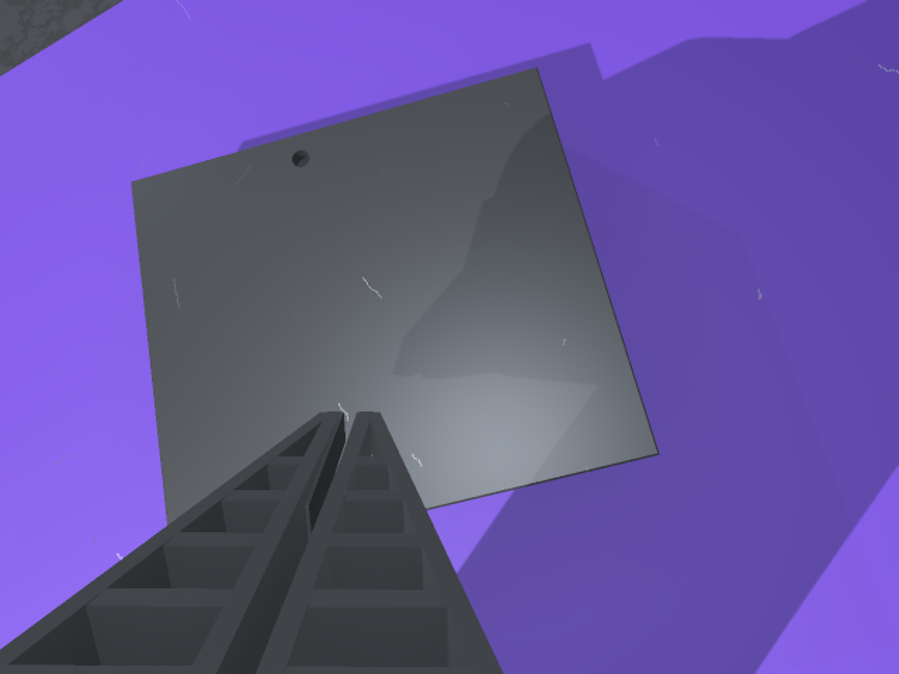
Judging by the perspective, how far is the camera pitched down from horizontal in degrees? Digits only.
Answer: 75
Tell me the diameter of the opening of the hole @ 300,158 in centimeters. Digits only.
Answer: 0.5
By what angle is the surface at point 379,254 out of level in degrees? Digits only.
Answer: 0
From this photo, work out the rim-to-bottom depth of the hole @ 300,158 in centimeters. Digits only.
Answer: 0.4
